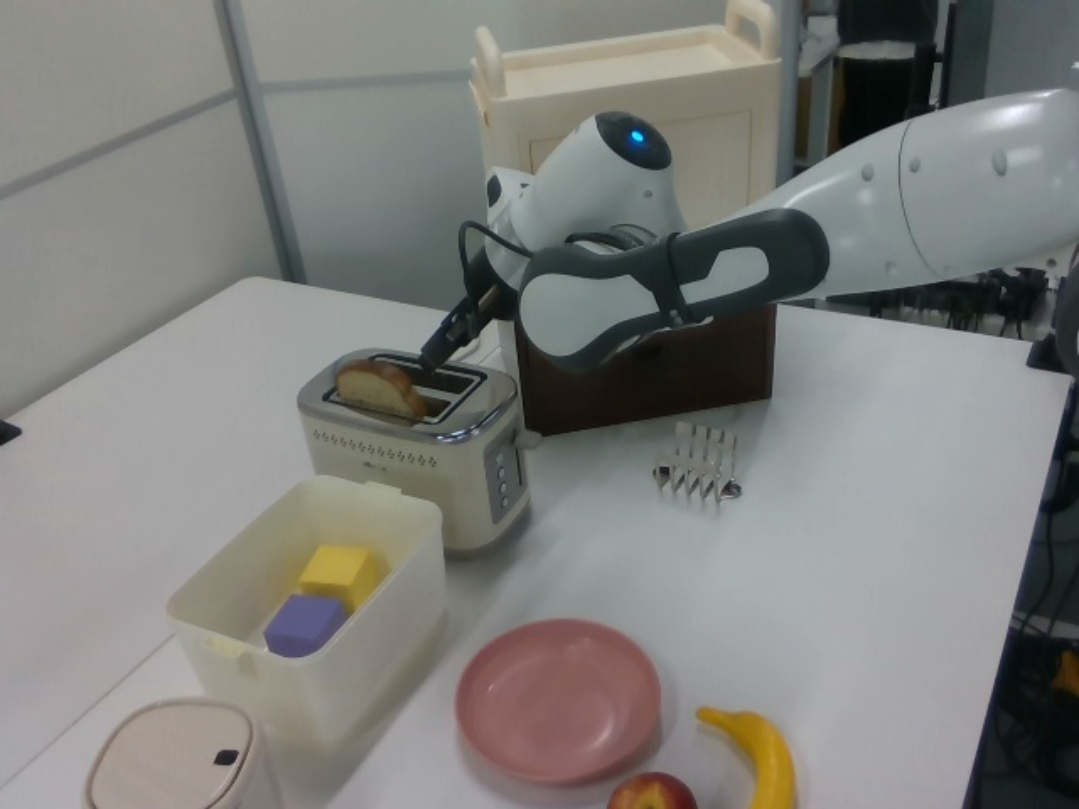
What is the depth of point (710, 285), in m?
0.713
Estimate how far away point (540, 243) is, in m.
0.885
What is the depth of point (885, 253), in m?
0.670
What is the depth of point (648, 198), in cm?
82.5
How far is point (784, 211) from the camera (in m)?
0.681
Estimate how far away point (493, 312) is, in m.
0.969
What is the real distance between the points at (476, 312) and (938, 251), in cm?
45.0
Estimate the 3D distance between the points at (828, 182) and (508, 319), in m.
0.379
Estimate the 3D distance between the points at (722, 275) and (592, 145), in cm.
18.1
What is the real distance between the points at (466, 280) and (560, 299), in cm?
21.9
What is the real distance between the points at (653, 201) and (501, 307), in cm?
20.0
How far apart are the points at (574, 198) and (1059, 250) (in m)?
0.363
